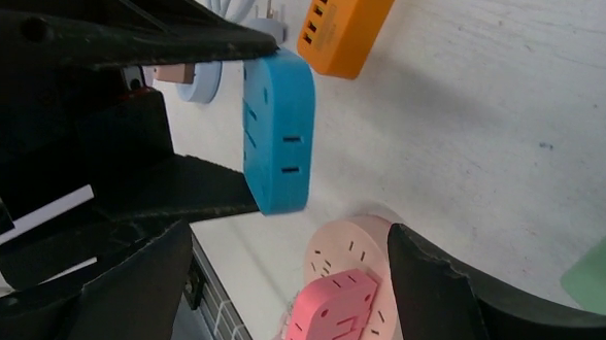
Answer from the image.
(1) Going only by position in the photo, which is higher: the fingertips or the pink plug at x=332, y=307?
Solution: the fingertips
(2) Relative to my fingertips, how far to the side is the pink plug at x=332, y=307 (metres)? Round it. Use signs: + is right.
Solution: +0.02
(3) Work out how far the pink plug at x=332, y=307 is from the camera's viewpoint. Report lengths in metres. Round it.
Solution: 0.24
